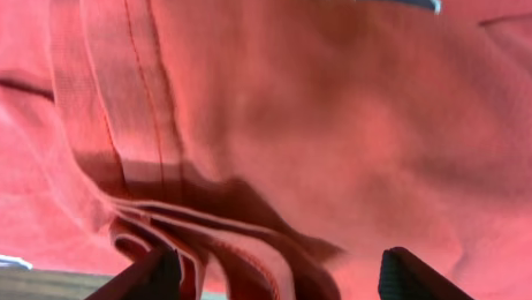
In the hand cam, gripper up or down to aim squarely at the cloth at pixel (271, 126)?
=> up
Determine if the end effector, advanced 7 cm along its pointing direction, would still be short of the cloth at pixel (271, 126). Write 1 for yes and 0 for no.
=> 0
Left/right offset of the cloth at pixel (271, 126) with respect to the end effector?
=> 0.3 cm to the left
